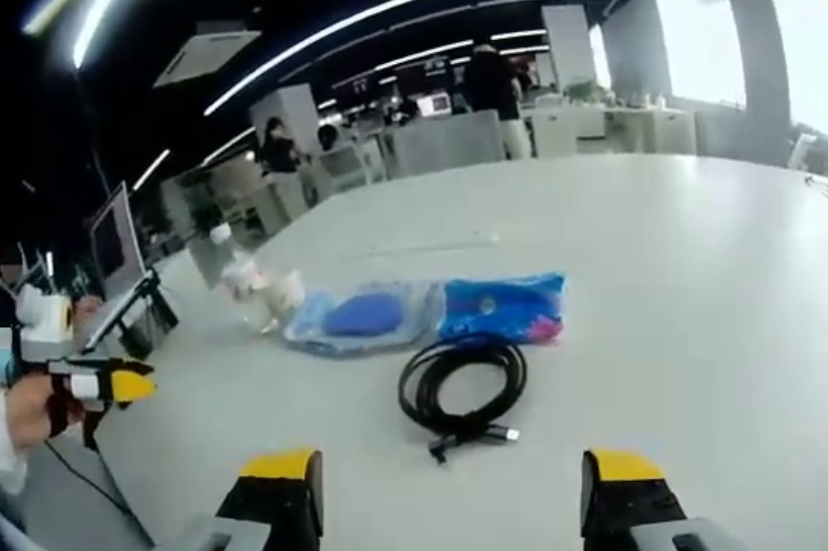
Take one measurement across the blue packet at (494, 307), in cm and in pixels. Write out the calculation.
Physical size ≈ 12.5 cm
Edge pixels: (444, 307), (560, 307)
Size in the image = 560 − 444 = 116 px
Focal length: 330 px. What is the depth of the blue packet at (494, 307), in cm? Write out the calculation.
Depth = focal length × physical size ÷ size in the image = 330 × 12.5 ÷ 116 = 35.6 cm
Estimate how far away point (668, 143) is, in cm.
230.5
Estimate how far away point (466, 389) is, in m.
0.282
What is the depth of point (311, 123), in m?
4.037
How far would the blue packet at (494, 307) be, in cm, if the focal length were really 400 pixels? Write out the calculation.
Depth = focal length × physical size ÷ size in the image = 400 × 12.5 ÷ 116 = 43.1 cm
